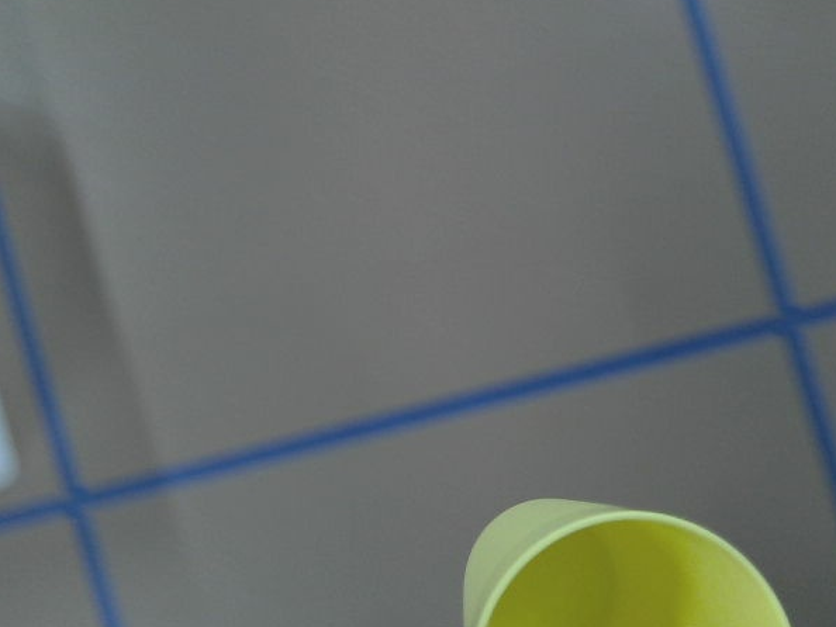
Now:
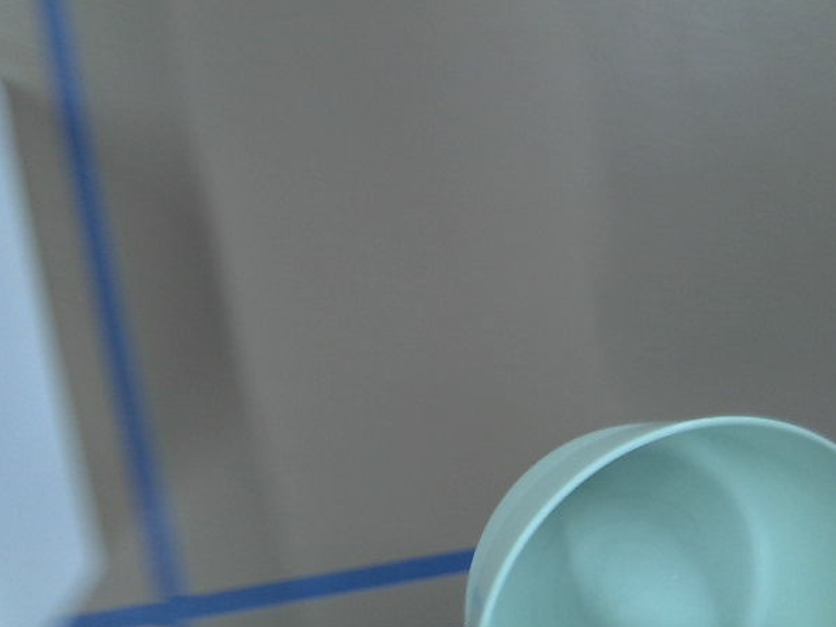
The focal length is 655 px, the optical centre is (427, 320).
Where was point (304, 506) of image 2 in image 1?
[284, 423]
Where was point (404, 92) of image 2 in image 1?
[317, 80]
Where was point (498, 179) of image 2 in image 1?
[404, 137]
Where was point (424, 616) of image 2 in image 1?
[391, 503]
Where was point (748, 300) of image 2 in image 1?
[639, 204]
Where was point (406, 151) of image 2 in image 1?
[325, 127]
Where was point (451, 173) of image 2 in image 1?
[364, 139]
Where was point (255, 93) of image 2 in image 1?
[202, 103]
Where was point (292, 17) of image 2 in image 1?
[222, 38]
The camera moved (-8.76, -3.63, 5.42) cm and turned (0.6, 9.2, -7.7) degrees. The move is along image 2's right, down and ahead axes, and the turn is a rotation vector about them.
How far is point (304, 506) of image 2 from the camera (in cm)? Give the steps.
Match in image 1: (284, 423)
Lens distortion: small
With the camera's turn undone = (284, 423) rotated by (-0.6, -9.2, 7.7) degrees = (155, 407)
Disparity in x = 155 - 304 = -149 px
Pixels from centre = 155 - 427 = -272 px
Depth = (focal length * move right - pixels from centre * move ahead) / disparity = (655 * (-8.76) - (-272) * 5.42) / (-149) = (-5737.8 - (-1474.24)) / (-149) = -4263.56 / (-149) = 28.6 cm
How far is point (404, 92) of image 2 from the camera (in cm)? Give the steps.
Match in image 1: (317, 80)
Lens distortion: small
With the camera's turn undone = (317, 80) rotated by (-0.6, -9.2, 7.7) degrees = (240, 59)
Disparity in x = 240 - 404 = -164 px
Pixels from centre = 240 - 427 = -187 px
Depth = (focal length * move right - pixels from centre * move ahead) / disparity = (655 * (-8.76) - (-187) * 5.42) / (-164) = (-5737.8 - (-1013.54)) / (-164) = -4724.26 / (-164) = 28.8 cm
